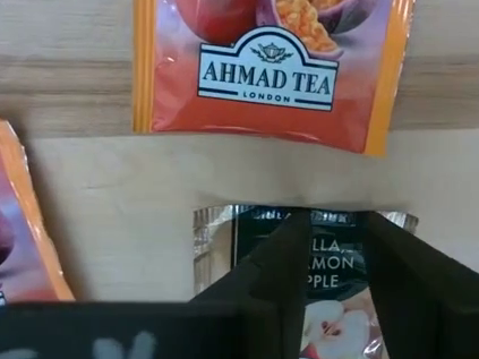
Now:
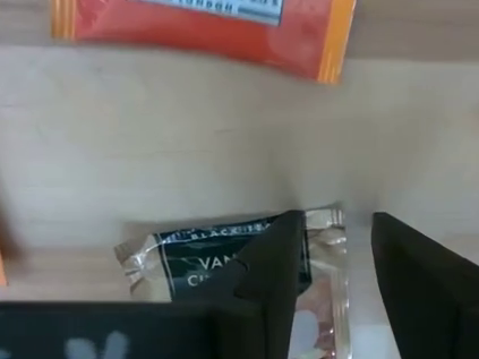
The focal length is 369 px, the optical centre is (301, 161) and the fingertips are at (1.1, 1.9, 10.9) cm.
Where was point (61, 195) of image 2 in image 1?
[135, 260]
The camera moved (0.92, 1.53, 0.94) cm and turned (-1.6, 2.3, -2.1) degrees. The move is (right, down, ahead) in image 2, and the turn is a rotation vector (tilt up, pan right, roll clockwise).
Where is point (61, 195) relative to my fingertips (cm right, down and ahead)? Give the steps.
Match in image 1: (135, 260)
Lens distortion: small
Corrected for the turn = (135, 260) rotated by (1.6, -2.3, 2.1) degrees = (115, 244)
Disparity in x = 115 - 61 = 54 px
Pixels from centre = 115 - 301 = -186 px
Depth = (focal length * move right - pixels from centre * move ahead) / disparity = (369 * 0.92 - (-186) * 0.94) / 54 = (339.48 - (-174.84)) / 54 = 514.32 / 54 = 9.5 cm
Right of the camera = (x - centre x) * depth / focal length = (61 - 301) * 9.5 / 369 = -6.2 cm
Down from the camera = (y - centre y) * depth / focal length = (195 - 161) * 9.5 / 369 = 0.9 cm
From the fingertips = (right, down, depth) - fingertips = (-6.2, 0.9, 9.5) - (1.1, 1.9, 10.9) = (-7.3, -1.0, -1.4) cm
Would closing now pinch that exact spot? no
